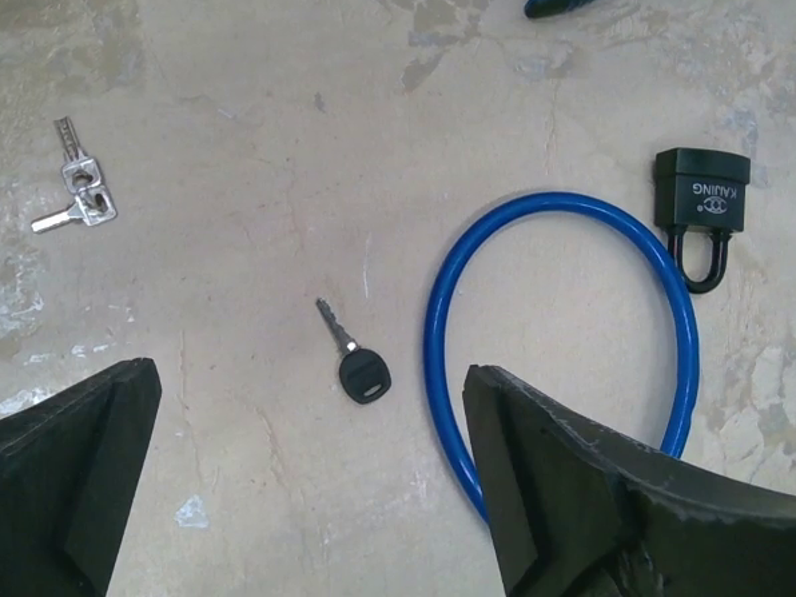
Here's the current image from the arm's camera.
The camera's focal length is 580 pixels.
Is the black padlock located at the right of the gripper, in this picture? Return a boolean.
True
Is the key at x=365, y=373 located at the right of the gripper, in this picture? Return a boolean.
True
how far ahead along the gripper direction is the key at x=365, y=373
3.7 inches.
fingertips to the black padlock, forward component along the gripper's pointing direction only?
Close to 7.9 inches.
